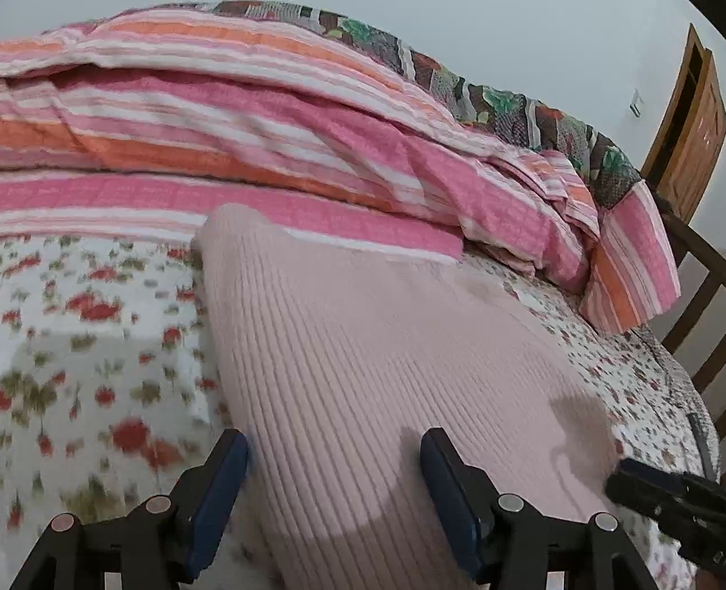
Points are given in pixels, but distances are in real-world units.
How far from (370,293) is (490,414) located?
10.2cm

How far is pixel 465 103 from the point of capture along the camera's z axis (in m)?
0.525

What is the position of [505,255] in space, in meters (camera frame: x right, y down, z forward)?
(0.229, -0.069, 0.524)

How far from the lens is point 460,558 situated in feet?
0.212

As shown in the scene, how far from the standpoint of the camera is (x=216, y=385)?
0.162 metres

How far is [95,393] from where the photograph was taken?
123 millimetres

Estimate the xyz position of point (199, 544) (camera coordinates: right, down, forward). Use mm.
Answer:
(-36, 55, 56)

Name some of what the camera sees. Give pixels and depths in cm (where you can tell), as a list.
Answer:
- darker patterned blanket (452, 84): 52.6 cm
- folded pale pink ribbed sweater (368, 350): 15.8 cm
- wooden bed rail (725, 348)
- wooden door (690, 123)

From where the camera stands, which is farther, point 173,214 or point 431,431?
point 173,214

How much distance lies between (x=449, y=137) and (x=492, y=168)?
0.102 m

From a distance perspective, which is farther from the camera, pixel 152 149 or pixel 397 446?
pixel 152 149

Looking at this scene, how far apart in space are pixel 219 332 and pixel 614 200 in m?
0.706

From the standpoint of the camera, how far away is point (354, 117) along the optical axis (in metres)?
0.339

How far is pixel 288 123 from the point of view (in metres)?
0.321

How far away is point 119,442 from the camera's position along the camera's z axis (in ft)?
0.362

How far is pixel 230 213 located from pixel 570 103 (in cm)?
76.7

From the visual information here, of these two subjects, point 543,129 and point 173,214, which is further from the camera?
point 543,129

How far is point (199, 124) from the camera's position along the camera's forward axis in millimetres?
285
